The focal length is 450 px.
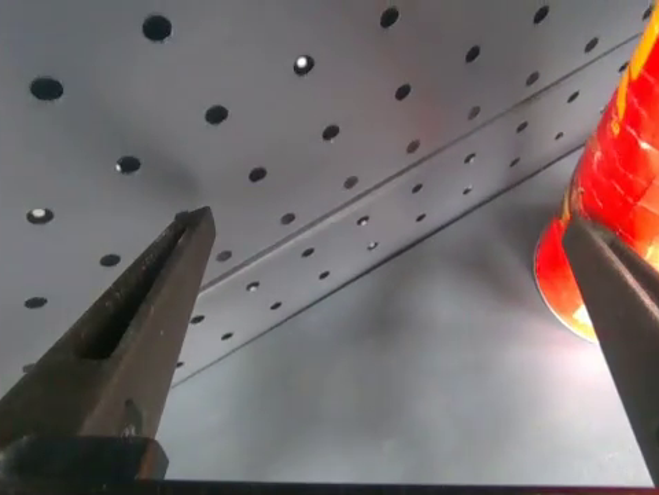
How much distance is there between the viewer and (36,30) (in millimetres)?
81

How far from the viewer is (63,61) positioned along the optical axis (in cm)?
8.7

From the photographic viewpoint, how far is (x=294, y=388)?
19.1cm

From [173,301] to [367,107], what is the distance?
7.4 cm

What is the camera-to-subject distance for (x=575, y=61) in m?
0.153

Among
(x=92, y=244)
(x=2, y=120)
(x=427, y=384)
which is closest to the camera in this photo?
(x=2, y=120)

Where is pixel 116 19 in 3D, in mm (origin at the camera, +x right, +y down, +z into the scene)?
(-39, -42, 85)

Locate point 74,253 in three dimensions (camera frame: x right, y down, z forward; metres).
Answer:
(-0.068, 0.002, 0.123)

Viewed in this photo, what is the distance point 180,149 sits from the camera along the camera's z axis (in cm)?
11.2

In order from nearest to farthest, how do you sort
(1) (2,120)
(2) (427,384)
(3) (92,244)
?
(1) (2,120), (3) (92,244), (2) (427,384)

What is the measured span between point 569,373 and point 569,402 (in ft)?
0.037

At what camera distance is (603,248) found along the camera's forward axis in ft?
0.342

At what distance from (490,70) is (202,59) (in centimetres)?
8.9

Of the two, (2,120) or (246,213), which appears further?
(246,213)

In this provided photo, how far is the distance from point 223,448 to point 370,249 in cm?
10.3

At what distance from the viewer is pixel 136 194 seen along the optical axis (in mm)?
117

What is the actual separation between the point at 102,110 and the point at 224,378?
0.134 metres

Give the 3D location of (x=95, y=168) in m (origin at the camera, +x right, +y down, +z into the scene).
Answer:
(-0.054, -0.018, 0.106)

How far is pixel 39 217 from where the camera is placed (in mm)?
110

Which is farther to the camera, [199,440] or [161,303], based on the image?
[199,440]

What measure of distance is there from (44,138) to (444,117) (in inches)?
4.37

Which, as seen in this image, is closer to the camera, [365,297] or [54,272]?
[54,272]

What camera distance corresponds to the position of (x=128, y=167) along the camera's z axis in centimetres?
11.0
